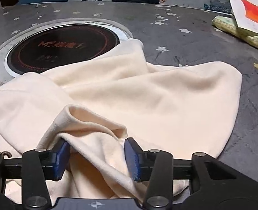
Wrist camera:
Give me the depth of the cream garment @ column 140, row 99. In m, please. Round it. 0.22 meters.
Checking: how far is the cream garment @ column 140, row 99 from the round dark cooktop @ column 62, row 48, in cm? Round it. 25 centimeters.
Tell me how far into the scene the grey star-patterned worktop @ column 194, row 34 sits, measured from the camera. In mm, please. 438 millimeters.
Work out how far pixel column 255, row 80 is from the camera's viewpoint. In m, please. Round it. 0.31 meters.
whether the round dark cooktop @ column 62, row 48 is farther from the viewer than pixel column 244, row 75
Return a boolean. True
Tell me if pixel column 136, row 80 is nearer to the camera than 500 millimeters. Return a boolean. True
